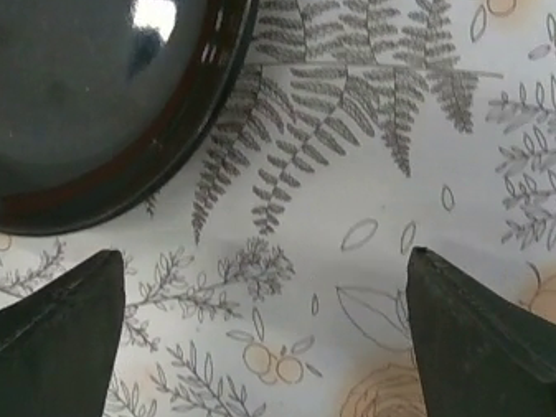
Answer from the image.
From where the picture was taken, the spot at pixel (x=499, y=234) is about 7 inches away.
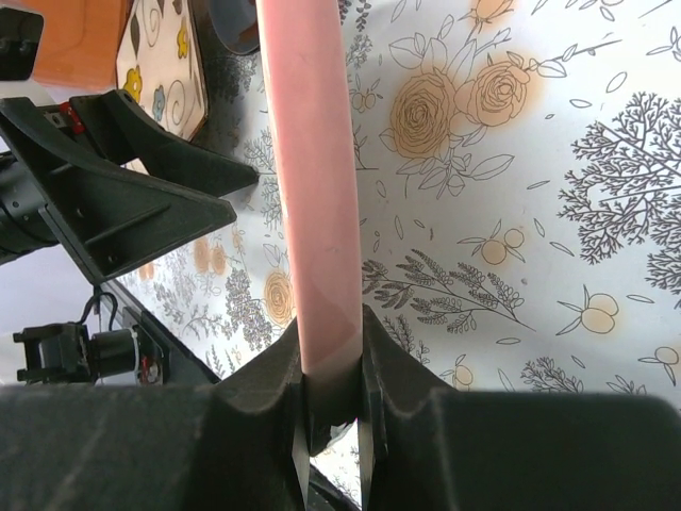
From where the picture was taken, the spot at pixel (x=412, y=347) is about 9 inches away.
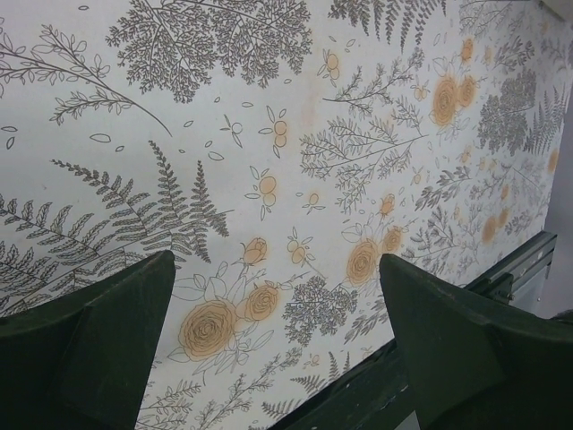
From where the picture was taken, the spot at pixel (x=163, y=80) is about 7 inches away.
